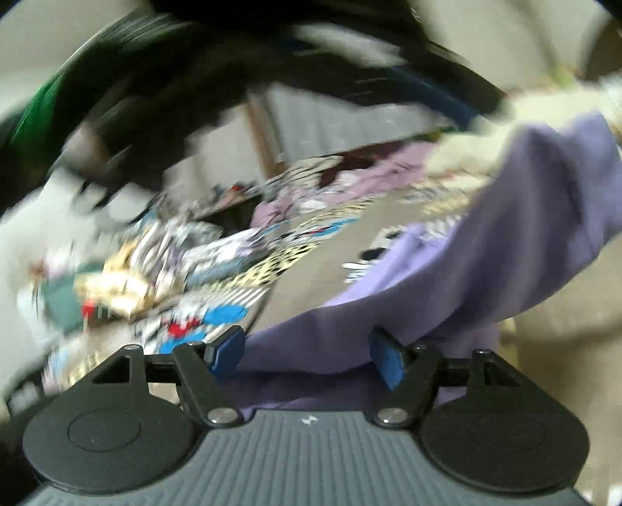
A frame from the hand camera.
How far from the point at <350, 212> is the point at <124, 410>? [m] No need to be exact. about 1.10 m
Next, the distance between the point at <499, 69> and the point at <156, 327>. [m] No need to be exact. about 2.03 m
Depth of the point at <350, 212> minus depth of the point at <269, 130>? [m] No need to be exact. about -1.00 m
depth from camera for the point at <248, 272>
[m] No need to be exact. about 0.74 m
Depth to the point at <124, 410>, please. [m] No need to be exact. about 0.05 m
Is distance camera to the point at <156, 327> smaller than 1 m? yes
